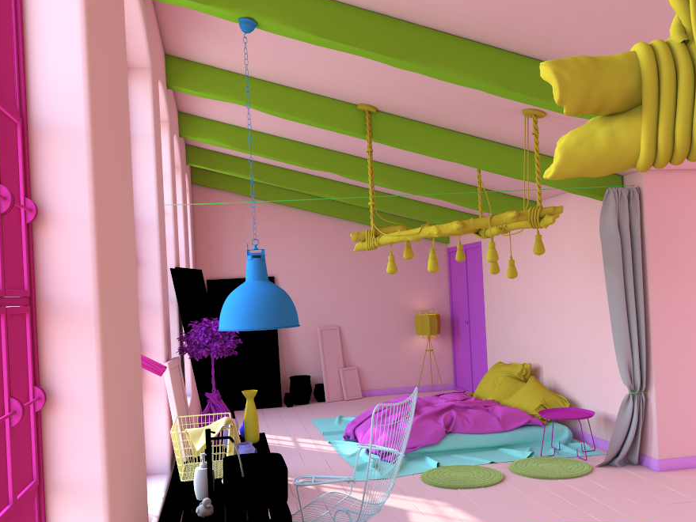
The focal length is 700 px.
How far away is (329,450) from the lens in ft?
27.3

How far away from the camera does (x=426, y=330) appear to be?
12.1m

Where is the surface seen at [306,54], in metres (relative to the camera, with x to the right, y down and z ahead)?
(-0.34, -1.66, 5.69)

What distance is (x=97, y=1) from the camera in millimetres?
2591

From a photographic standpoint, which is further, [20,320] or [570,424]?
[570,424]

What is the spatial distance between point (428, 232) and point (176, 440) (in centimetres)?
282

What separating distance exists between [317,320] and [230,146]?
4584mm

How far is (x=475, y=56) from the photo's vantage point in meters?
4.79

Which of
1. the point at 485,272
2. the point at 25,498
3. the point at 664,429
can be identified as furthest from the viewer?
the point at 485,272

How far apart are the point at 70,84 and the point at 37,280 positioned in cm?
65

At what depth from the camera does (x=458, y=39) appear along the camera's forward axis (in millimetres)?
4777

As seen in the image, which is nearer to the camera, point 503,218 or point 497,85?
point 497,85

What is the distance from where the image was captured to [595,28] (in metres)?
4.28

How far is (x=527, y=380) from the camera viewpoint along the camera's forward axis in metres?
9.21

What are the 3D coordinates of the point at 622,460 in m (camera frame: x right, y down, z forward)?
(2.78, 2.03, 7.04)

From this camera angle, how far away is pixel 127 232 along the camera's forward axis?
308cm

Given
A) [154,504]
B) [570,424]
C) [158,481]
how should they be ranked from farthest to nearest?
[570,424], [158,481], [154,504]

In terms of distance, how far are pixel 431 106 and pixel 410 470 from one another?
367cm

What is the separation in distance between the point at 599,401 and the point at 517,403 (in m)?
1.08

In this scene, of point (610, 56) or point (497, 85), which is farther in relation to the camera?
point (497, 85)

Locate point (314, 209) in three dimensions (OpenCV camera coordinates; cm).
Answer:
(-58, -90, 1223)

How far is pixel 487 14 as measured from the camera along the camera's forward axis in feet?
14.4

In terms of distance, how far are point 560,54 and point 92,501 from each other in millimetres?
3977
